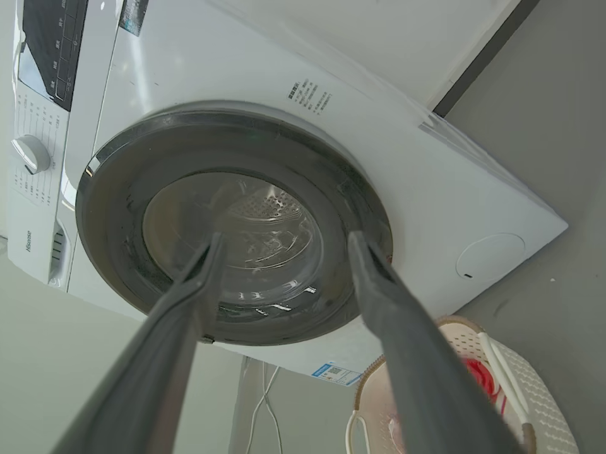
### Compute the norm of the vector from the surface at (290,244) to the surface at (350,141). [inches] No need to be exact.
roughly 10 in

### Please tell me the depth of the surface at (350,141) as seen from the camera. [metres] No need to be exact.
roughly 0.42 m

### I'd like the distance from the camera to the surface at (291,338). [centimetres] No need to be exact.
roughly 63 cm

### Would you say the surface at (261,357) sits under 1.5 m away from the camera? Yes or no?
yes

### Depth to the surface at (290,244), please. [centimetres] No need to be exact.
roughly 60 cm

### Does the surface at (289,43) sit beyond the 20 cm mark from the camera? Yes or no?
yes

